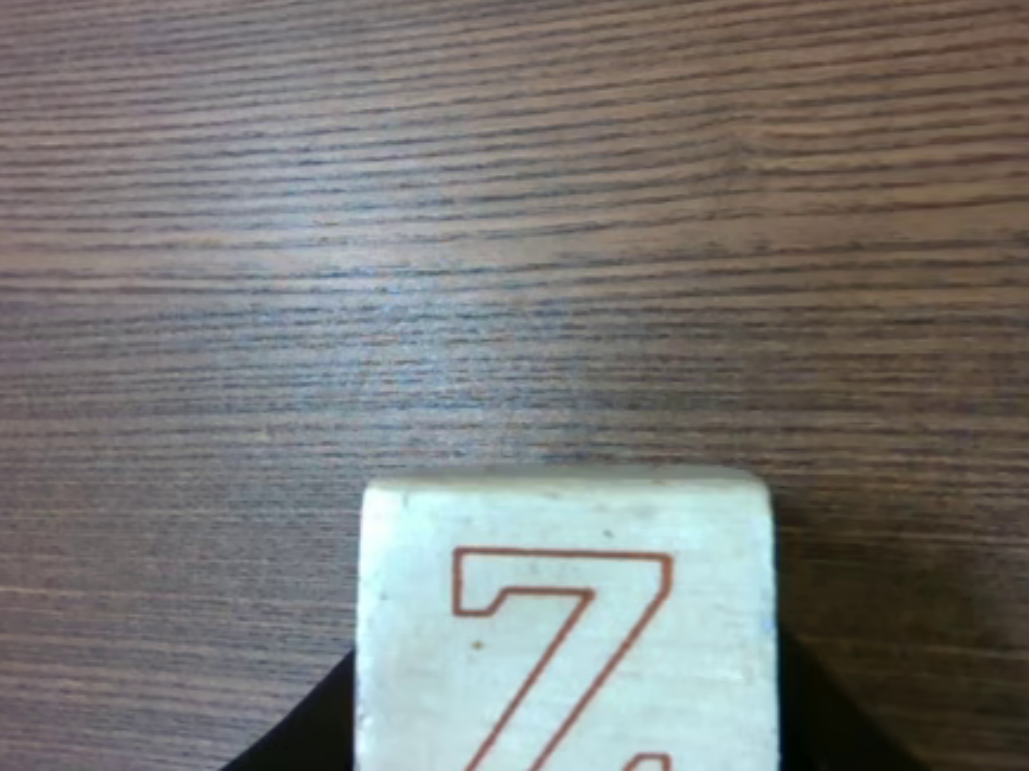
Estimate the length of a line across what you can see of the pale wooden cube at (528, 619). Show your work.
Physical span ≈ 3.5 cm
Edge pixels: (359, 619), (774, 619)
Span in pixels = 774 − 359 = 415 px
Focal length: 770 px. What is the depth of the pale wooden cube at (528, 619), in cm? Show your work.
Distance = focal length × physical span ÷ span in pixels = 770 × 3.5 ÷ 415 = 6.5 cm
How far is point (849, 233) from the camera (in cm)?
11.5
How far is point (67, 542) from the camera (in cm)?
14.3
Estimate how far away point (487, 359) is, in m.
0.127
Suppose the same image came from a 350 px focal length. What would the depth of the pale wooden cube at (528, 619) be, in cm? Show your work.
Distance = focal length × physical span ÷ span in pixels = 350 × 3.5 ÷ 415 = 3.0 cm
